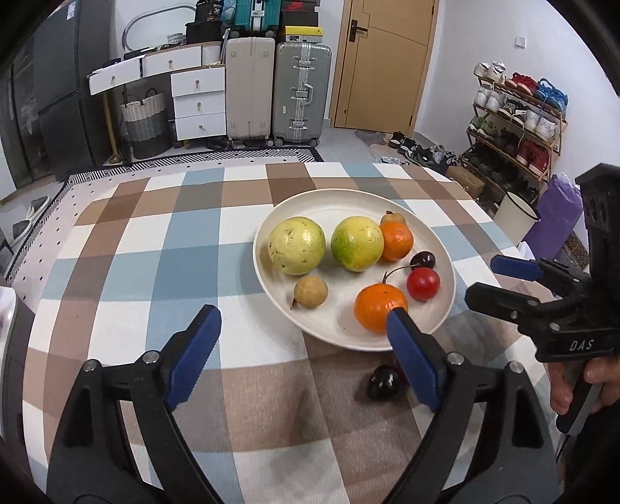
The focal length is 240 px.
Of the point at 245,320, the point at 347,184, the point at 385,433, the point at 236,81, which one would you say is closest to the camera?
the point at 385,433

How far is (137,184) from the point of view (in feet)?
1.135

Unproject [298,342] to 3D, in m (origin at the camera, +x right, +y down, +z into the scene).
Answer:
(-0.004, 0.087, 0.196)

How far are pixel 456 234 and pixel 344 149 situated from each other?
5.453 ft

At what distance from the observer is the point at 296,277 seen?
235 millimetres

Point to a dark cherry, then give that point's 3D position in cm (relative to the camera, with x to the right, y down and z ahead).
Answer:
(384,382), at (6.2, 10.6, 15.2)

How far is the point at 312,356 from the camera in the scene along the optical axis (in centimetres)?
18.8

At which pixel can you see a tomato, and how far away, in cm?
(423, 284), 21.5 cm

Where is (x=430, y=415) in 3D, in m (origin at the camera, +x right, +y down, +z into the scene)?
(0.110, 0.149, 0.144)

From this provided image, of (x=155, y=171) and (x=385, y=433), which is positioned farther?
(x=155, y=171)

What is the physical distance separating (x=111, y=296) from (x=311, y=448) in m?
0.239

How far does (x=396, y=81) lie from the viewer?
193.5 cm

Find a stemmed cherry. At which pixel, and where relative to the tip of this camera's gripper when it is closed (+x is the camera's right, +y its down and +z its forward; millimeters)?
(423,259), offset (136, -17, 113)

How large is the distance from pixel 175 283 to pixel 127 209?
176 millimetres

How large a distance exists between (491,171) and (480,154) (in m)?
0.225

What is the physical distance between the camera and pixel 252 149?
164.5 cm

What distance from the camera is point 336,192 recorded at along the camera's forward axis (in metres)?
0.316

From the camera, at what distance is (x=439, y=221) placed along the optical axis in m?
0.339

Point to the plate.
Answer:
[349, 341]

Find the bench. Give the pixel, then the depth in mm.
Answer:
(155,248), 242 mm

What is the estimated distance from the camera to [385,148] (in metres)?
1.977

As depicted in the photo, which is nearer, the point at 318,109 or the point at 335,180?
the point at 335,180
